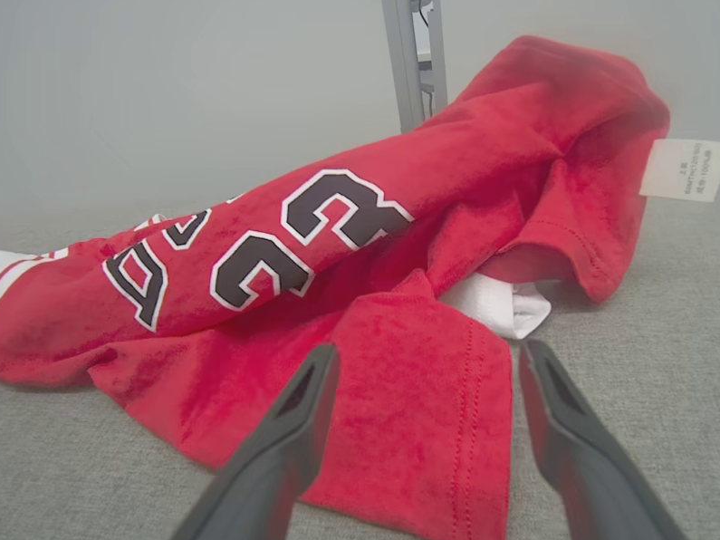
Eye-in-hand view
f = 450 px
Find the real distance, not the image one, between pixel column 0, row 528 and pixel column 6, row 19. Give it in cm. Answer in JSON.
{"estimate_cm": 81.2}
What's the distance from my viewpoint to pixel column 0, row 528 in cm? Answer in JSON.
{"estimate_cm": 17.8}
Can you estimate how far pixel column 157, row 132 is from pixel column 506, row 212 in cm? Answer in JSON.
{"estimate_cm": 71.1}
